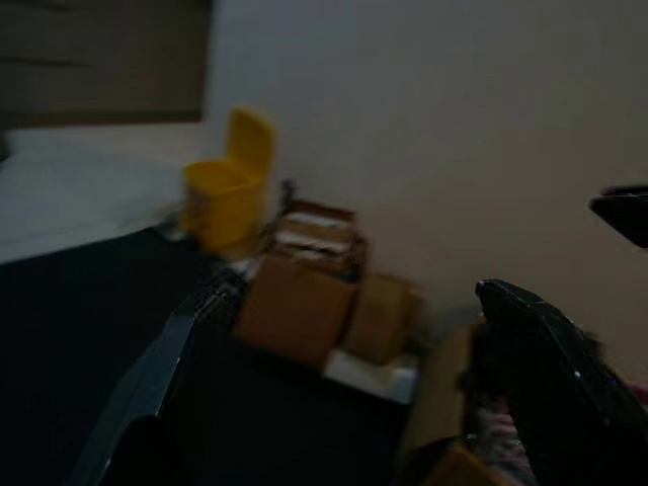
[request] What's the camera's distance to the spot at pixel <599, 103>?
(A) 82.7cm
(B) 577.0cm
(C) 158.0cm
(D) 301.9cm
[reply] A
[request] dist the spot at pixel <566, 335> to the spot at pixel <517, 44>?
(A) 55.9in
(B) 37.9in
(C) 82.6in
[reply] B
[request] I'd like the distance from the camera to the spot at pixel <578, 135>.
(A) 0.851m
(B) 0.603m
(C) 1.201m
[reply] A
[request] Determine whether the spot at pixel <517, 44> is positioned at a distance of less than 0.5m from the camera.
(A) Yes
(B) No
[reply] B
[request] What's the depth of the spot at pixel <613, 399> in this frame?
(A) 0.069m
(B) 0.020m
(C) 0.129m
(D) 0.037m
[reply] A
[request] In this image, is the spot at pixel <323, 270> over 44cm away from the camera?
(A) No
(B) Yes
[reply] B
